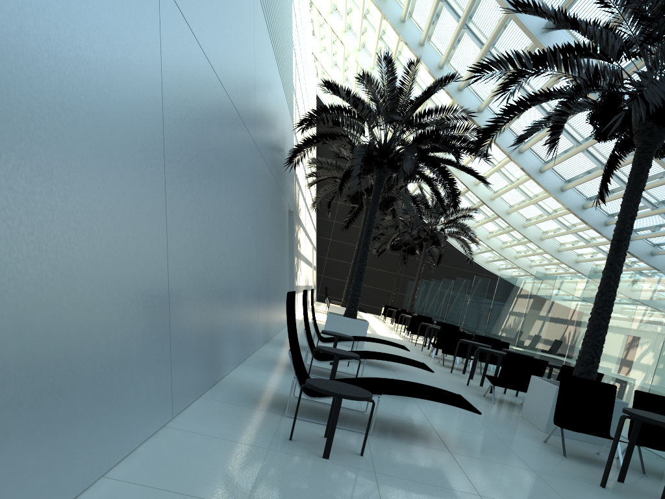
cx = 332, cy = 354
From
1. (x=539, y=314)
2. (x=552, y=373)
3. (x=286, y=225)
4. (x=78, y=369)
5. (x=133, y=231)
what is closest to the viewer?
(x=78, y=369)

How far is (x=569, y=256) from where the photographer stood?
25.3m

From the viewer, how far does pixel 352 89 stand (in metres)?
29.4

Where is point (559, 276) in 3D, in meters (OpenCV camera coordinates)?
(5.16, -1.78, 12.86)

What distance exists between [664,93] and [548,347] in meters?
7.09

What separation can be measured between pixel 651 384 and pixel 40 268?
757 cm

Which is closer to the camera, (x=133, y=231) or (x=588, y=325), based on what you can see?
(x=133, y=231)

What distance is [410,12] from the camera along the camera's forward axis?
60.4 feet

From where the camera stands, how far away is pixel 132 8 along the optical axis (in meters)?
3.56

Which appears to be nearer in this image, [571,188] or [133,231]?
[133,231]

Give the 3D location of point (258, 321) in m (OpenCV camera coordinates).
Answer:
(-1.23, -0.56, 9.37)

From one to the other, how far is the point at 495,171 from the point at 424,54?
5.44m

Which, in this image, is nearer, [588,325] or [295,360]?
[295,360]

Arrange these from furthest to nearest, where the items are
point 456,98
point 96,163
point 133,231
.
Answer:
point 456,98 > point 133,231 > point 96,163

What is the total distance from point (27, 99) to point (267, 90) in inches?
356

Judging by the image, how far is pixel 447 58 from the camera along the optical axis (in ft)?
58.4

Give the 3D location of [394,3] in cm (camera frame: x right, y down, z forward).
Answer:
(201, -1141, 1839)

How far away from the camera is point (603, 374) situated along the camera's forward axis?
9.22 metres

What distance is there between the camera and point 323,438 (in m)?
4.89

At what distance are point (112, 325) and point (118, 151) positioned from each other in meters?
1.04

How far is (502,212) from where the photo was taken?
25096 millimetres

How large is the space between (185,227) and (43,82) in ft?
7.69

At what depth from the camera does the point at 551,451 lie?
6551mm
